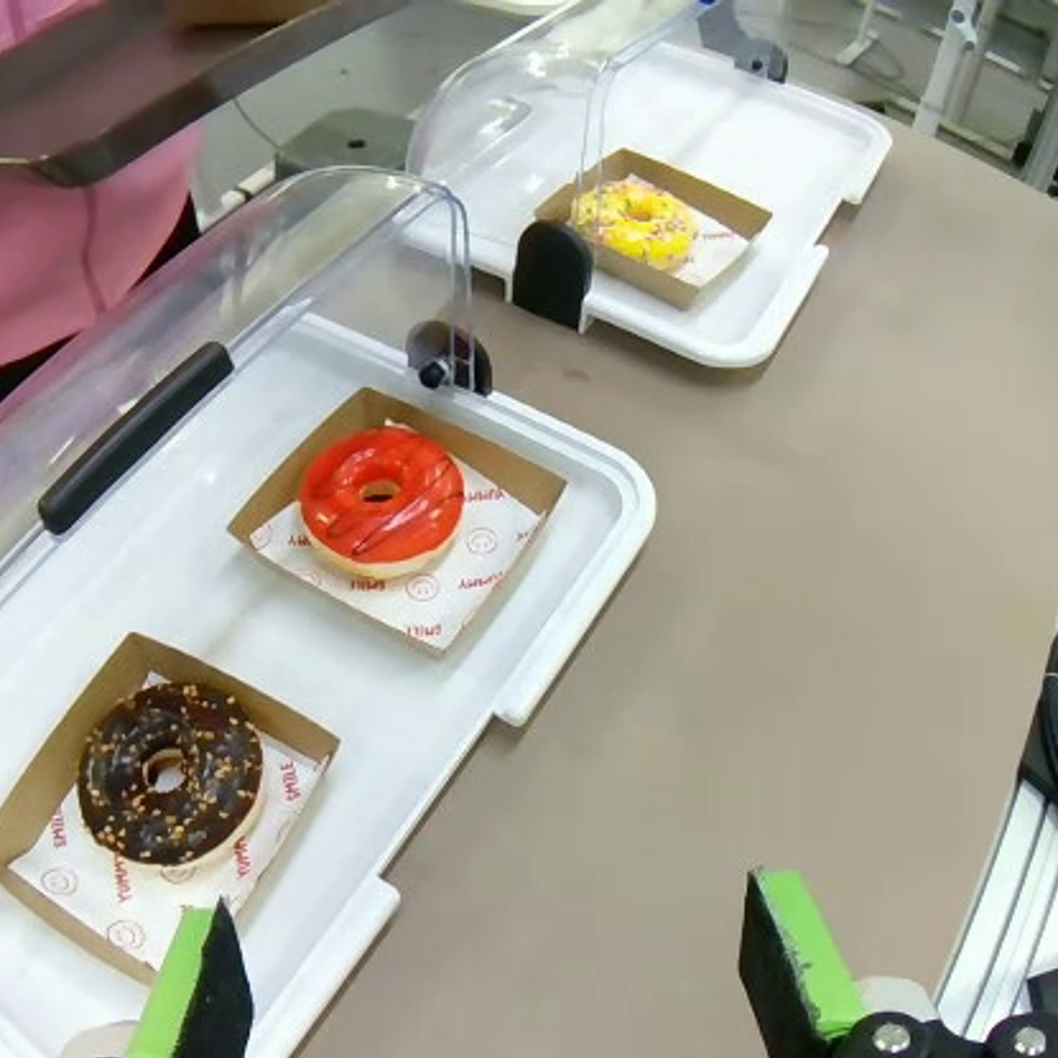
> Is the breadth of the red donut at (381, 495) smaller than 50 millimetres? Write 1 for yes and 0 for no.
0
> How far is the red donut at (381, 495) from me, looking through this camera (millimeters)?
503
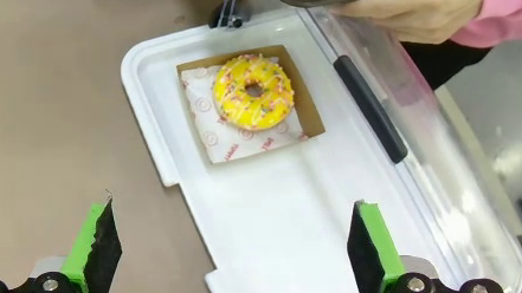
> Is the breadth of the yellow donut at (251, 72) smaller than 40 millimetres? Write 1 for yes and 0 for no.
0
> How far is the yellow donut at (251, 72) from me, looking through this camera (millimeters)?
501
